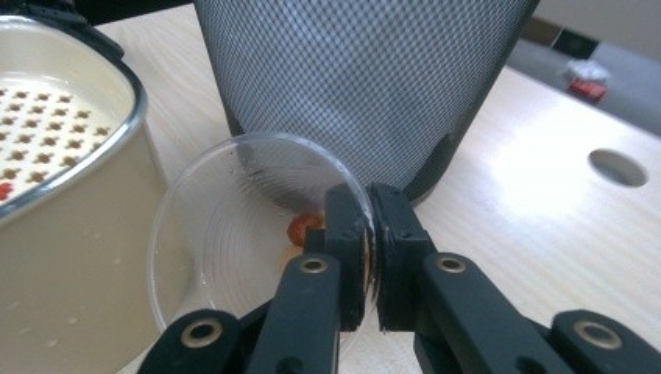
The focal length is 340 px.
Input: The spot at <61, 147> or the spot at <195, 78>: which one is nearer the camera?
Output: spot at <61, 147>
Input: Give me the range from the camera to the spot at <349, 66>. Measure in centimetres.
Output: 16.7
Input: How far away does the spot at <60, 187> sit from the point where this was shot? Measure in centimetres.
Output: 10.6
Input: Distance between the spot at <370, 19> and the spot at <61, 147> please
Measure in centimetres.
Output: 14.9
Input: Depth estimate for the spot at <370, 19>, please. Measure in centimetres.
Output: 14.8
Input: For this image, determine the depth of the spot at <58, 133>. Measure in centimetres.
Output: 15.6
Input: What distance is the spot at <402, 84> from the camera at? Measure in centimetres.
Output: 17.4
Input: Checking: how far is the spot at <60, 187> from the spot at <195, 78>? Measure in centimetres.
Output: 29.4
